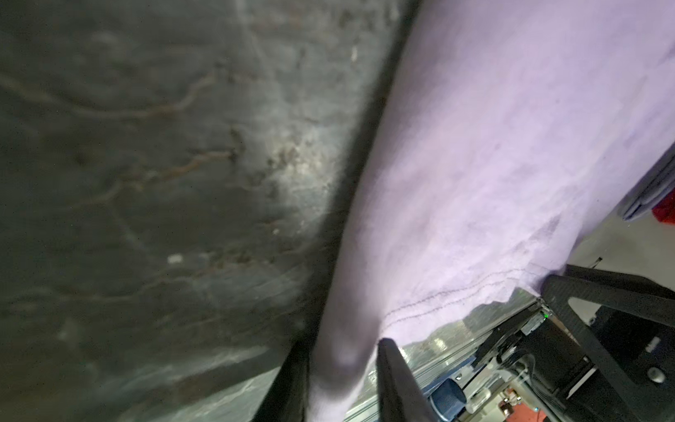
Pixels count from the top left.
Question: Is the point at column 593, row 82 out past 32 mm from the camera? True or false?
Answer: true

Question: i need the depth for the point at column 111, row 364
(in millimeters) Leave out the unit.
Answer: 60

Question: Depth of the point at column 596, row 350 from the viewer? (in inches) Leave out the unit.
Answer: 6.7

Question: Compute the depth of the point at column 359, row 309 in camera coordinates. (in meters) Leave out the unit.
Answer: 0.081

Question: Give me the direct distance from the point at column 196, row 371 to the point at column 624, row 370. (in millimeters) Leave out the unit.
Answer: 230

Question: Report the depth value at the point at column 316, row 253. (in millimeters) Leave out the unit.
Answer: 73

